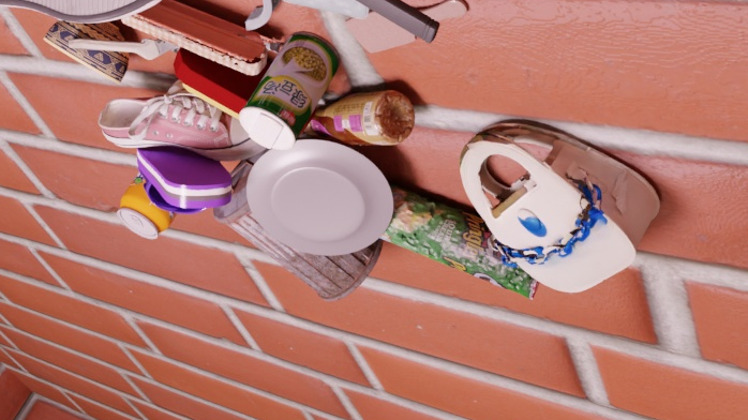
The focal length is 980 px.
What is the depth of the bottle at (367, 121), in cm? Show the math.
Opposite edges: (307, 125), (414, 125)
Physical size parallel to the image plane ≈ 12.2 cm
Size in pixels = 414 - 307 = 107 px
Distance from the camera = focal length × physical size / size in pixels = 980 × 12.2 / 107 = 111.7 cm
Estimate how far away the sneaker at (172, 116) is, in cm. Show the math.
Opposite edges: (99, 126), (266, 149)
Physical size parallel to the image plane ≈ 21.3 cm
Size in pixels = √((266 - 99)² + (149 - 126)²) = 169 px
Distance from the camera = focal length × physical size / size in pixels = 980 × 21.3 / 169 = 123.5 cm
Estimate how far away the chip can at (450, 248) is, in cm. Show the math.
Opposite edges: (389, 225), (537, 285)
Physical size parallel to the image plane ≈ 19.5 cm
Size in pixels = √((537 - 389)² + (285 - 225)²) = 160 px
Distance from the camera = focal length × physical size / size in pixels = 980 × 19.5 / 160 = 119.4 cm
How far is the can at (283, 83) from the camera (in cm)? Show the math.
Opposite edges: (321, 37), (257, 143)
Physical size parallel to the image plane ≈ 13.6 cm
Size in pixels = √((321 - 257)² + (143 - 37)²) = 124 px
Distance from the camera = focal length × physical size / size in pixels = 980 × 13.6 / 124 = 107.5 cm
